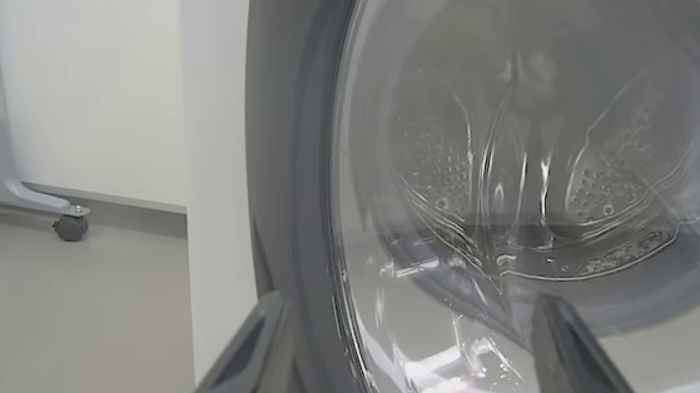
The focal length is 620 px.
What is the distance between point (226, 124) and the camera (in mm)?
446

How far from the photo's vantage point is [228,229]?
0.480 meters

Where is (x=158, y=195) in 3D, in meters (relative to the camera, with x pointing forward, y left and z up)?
(1.265, 0.376, -0.002)

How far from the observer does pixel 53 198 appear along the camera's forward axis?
4.217 ft

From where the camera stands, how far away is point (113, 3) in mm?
1124

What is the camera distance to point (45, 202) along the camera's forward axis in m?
1.276

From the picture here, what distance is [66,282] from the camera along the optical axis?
1.078 metres

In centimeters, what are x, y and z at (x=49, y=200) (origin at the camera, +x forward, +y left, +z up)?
(127.7, 59.0, -1.2)

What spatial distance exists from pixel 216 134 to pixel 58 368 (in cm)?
58.1

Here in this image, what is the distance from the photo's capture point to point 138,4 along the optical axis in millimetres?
1114

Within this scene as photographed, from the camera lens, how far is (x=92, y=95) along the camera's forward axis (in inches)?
47.18

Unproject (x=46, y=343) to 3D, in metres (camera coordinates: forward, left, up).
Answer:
(0.919, 0.433, -0.214)

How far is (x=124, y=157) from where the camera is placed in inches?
48.82
